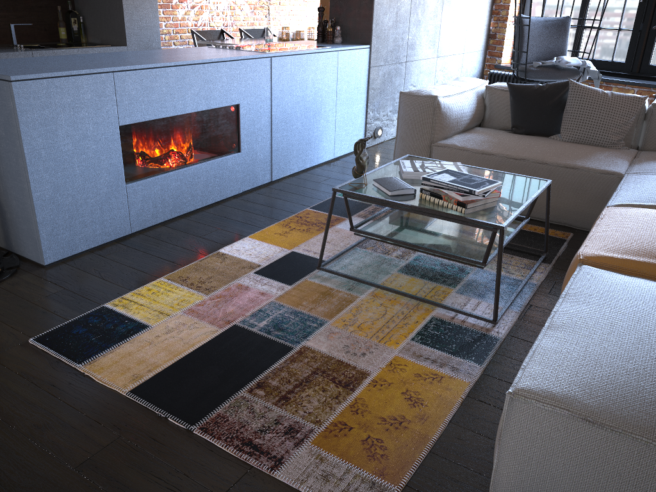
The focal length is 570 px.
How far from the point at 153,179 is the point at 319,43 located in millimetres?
2193

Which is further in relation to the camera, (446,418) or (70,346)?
(70,346)

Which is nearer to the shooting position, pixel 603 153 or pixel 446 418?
pixel 446 418

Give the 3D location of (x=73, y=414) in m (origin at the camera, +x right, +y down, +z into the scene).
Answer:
(-0.76, 0.49, 1.70)

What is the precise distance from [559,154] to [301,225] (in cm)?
156

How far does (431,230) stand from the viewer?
263cm

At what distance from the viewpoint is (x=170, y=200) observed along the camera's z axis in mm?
3123

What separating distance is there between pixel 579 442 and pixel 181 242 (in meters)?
2.15

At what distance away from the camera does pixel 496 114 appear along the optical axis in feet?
13.0

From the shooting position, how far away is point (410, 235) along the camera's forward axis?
2.57 meters

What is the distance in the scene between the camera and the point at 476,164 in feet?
11.3

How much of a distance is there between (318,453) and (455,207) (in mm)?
1130

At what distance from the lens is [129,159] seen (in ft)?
9.34

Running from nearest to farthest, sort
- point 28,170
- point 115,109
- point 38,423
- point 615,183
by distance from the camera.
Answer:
point 38,423
point 28,170
point 115,109
point 615,183

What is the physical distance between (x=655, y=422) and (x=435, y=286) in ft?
4.45

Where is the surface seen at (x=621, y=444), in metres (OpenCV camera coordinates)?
(0.62, 0.41, 1.21)

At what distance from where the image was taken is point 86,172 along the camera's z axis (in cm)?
263

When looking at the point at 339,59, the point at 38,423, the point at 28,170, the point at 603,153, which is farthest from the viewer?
the point at 339,59

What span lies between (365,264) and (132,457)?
145 centimetres

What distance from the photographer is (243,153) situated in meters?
3.55

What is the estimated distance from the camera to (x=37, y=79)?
2.34 m

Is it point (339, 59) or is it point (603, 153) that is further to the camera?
point (339, 59)

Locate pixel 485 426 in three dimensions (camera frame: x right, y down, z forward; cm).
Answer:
(48, 53, 171)
